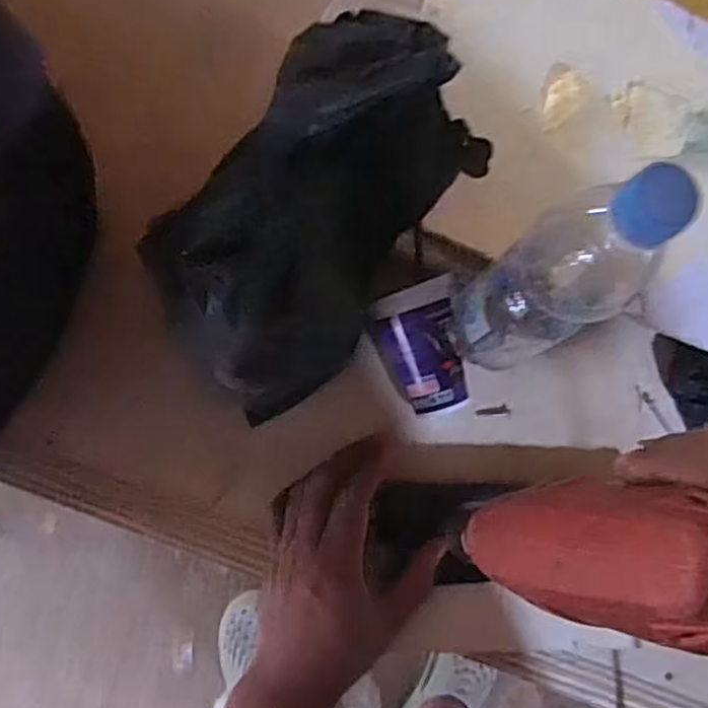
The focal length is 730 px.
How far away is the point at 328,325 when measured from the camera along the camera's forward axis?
0.473 metres

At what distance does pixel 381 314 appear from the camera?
1.641 feet

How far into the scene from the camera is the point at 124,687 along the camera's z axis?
4.295 feet

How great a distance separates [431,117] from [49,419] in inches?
12.12

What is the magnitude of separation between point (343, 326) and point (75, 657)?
3.681 feet

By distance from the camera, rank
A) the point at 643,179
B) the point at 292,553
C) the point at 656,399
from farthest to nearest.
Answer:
the point at 656,399
the point at 292,553
the point at 643,179

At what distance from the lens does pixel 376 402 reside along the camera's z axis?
1.747 ft

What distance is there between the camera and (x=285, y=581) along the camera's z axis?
438 mm

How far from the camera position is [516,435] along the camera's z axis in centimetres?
54.4

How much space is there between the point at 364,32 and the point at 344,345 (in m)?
0.205

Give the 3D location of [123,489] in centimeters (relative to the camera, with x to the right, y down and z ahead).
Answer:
(-15.6, 9.3, 49.0)

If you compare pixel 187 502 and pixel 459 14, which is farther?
pixel 459 14

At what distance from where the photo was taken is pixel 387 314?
49.7 centimetres

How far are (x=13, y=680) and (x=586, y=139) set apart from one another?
1322 mm

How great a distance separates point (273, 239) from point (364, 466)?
16.6cm

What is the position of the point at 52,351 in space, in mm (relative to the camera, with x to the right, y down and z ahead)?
(-198, 0, 488)

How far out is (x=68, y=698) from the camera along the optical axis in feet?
4.252

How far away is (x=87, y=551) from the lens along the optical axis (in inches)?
52.63

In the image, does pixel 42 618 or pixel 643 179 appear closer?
pixel 643 179

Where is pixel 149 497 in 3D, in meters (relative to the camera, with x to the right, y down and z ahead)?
(-0.140, 0.099, 0.493)

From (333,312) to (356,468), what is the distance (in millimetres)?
100

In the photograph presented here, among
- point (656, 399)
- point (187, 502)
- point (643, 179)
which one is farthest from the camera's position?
point (656, 399)

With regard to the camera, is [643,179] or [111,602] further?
[111,602]
